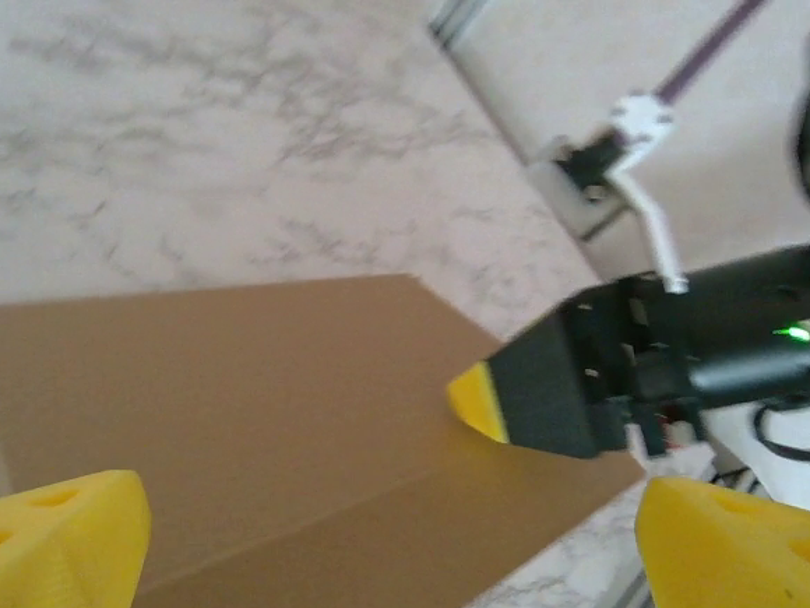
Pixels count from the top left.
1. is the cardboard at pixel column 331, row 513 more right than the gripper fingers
No
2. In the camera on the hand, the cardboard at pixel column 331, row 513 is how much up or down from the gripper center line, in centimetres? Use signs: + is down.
7.7
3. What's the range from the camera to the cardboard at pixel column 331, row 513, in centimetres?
19.2
